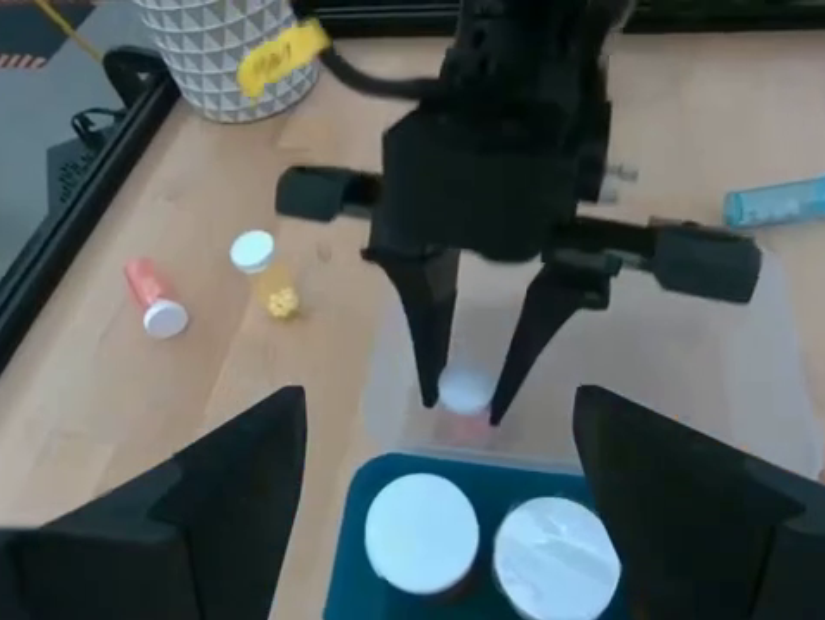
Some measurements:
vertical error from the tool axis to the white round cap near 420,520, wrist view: down 0.09m
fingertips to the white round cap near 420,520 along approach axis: 0.08m
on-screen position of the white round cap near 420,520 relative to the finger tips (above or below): below
